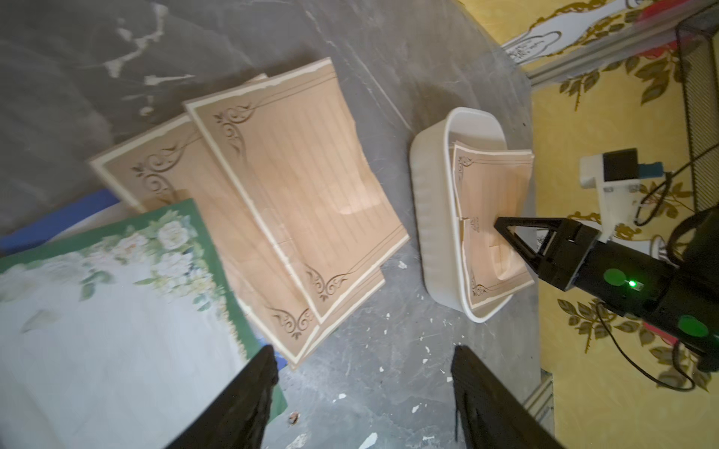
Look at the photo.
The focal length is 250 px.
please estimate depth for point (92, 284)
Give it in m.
roughly 0.143 m
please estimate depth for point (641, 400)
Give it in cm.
roughly 52.9 cm
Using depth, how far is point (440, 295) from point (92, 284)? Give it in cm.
roughly 30.7 cm
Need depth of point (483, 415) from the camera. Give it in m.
roughly 0.070 m
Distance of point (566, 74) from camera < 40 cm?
no
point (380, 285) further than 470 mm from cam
no
